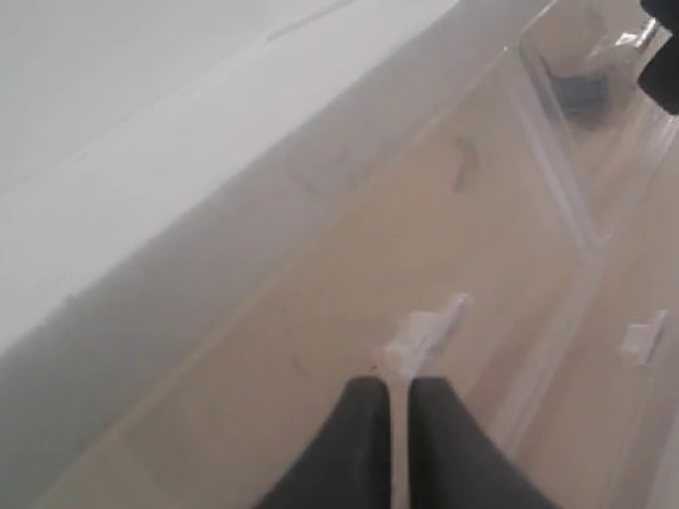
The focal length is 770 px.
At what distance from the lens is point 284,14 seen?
48.0cm

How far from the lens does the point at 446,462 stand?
85 mm

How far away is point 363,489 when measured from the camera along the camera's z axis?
8.2 cm

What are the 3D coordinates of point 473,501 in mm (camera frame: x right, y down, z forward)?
(13, 24, 76)

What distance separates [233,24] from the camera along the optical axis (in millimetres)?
452

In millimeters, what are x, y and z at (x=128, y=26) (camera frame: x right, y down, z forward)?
(-106, -116, 405)

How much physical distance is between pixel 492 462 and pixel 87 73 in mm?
349

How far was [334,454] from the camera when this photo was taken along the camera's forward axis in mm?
89

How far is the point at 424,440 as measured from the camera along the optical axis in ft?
0.301

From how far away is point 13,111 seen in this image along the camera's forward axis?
1.177 ft

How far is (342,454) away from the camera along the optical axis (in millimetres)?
89

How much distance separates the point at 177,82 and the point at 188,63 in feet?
0.048

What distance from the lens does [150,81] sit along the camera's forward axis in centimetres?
41.0

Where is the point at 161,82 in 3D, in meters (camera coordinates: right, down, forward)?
(-0.092, -0.090, 0.415)
